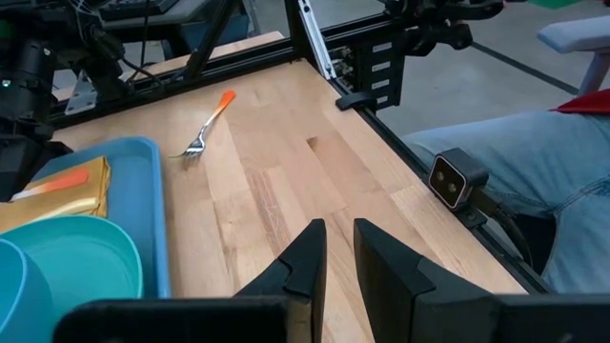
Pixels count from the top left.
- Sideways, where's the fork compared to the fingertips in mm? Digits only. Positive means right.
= -171
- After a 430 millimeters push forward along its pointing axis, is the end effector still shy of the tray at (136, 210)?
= No
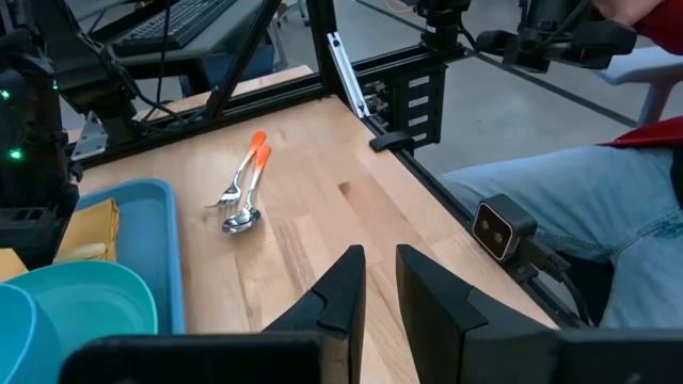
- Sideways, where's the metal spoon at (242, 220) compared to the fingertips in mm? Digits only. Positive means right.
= -126
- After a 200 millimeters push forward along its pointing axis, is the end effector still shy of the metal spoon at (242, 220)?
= Yes
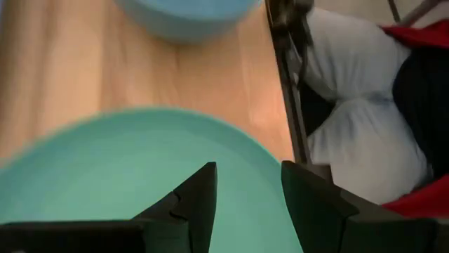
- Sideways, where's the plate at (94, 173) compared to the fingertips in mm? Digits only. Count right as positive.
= -112
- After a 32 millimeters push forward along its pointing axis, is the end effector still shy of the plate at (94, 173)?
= Yes
